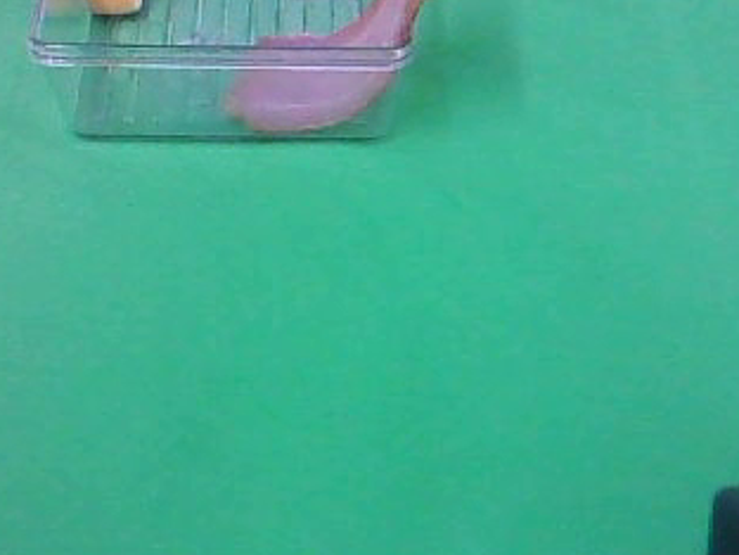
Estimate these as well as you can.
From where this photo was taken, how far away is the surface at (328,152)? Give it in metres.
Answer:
Around 0.427 m.
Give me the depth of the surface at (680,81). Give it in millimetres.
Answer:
Approximately 454 mm.
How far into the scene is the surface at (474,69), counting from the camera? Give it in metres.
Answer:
0.454 m or so.
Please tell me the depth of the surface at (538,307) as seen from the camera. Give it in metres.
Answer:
Somewhere near 0.391 m.
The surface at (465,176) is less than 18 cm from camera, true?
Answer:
no
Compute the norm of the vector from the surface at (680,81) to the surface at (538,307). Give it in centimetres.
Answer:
roughly 12.1 cm
